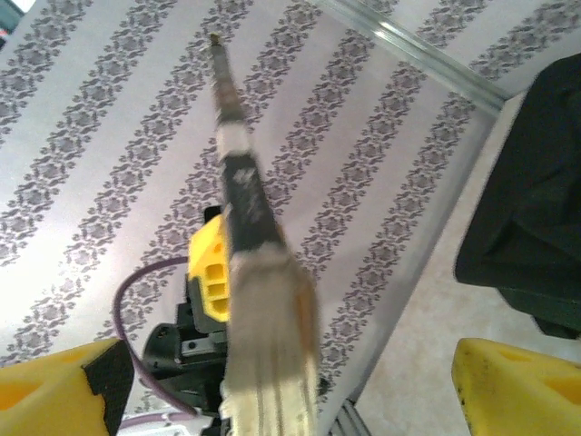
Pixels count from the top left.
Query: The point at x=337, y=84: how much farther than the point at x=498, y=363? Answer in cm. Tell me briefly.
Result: By about 69 cm.
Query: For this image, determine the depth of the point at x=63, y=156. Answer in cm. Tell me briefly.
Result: It's 69 cm away.
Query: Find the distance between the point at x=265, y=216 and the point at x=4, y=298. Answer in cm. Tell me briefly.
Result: Estimated: 83 cm.
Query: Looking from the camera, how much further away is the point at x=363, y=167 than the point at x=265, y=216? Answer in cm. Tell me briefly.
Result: Something like 71 cm.
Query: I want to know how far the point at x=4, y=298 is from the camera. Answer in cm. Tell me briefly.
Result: About 67 cm from the camera.
